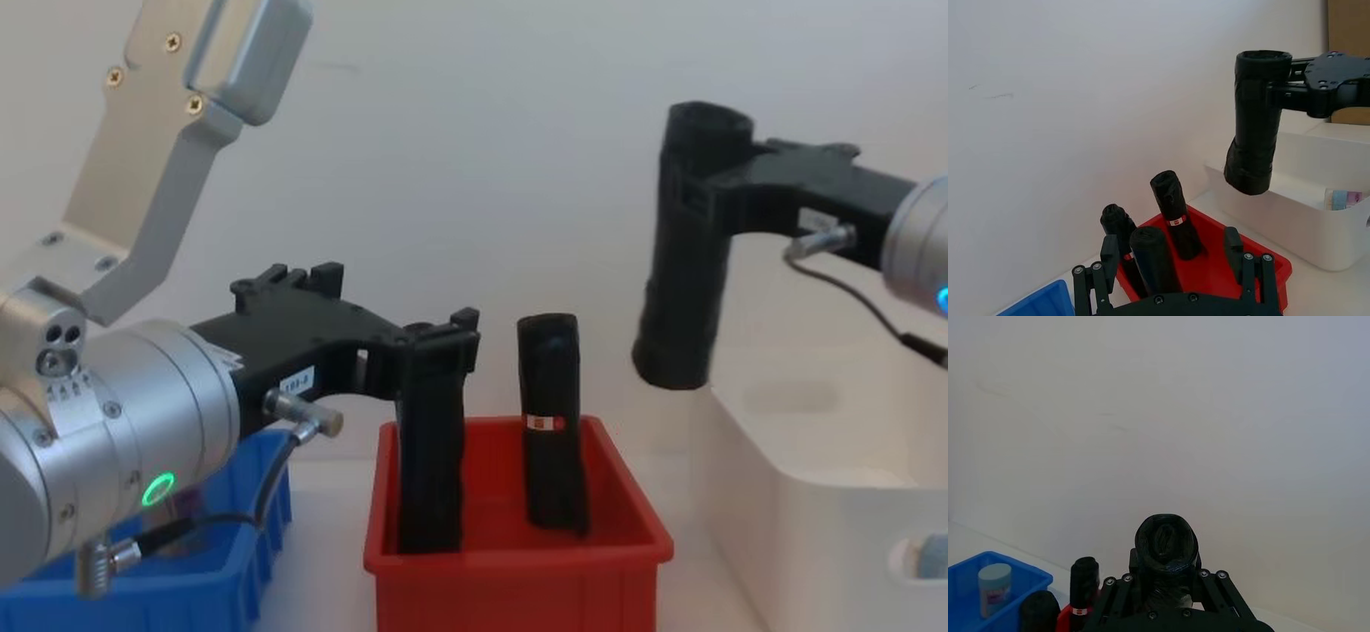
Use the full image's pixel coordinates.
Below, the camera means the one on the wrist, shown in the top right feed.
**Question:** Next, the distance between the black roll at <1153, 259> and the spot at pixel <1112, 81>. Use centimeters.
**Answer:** 34.3 cm or so.

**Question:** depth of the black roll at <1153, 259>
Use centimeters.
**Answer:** Looks like 27.6 cm.

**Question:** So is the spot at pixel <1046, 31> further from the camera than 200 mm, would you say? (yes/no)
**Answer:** yes

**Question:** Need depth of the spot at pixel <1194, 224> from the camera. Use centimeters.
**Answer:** Roughly 46.8 cm.

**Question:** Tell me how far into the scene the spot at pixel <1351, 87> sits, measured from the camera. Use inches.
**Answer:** 7.9 in or so.

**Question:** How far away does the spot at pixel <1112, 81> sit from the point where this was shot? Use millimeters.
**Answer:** Roughly 494 mm from the viewpoint.

